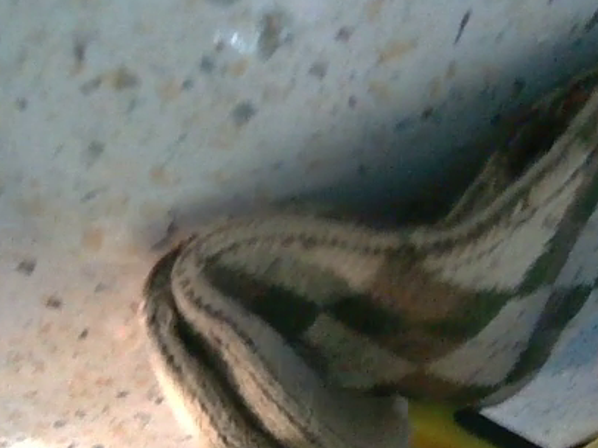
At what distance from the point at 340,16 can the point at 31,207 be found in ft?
0.13

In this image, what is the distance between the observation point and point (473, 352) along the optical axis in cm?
9.3

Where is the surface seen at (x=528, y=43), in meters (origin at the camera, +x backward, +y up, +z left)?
(-0.074, 0.023, -0.029)

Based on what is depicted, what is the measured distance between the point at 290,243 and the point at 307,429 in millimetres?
23

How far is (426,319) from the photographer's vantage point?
0.279 feet

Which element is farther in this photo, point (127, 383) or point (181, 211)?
point (127, 383)

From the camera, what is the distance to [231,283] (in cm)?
7.6

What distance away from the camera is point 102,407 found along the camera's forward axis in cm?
10.2

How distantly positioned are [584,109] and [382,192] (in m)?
0.03

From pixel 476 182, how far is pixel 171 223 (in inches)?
1.74

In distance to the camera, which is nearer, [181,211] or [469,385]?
[181,211]

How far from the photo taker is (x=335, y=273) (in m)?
0.08

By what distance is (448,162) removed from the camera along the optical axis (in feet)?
0.28

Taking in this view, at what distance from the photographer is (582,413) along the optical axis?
9.07 inches

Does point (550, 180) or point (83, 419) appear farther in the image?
point (83, 419)

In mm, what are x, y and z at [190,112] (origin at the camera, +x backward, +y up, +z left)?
(-64, 12, 12)

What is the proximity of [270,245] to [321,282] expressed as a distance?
10 mm

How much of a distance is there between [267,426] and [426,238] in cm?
3.3

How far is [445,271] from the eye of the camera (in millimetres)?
79

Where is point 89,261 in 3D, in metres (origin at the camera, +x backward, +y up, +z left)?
(-0.075, -0.005, 0.027)

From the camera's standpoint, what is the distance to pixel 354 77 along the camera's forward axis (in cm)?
6.8
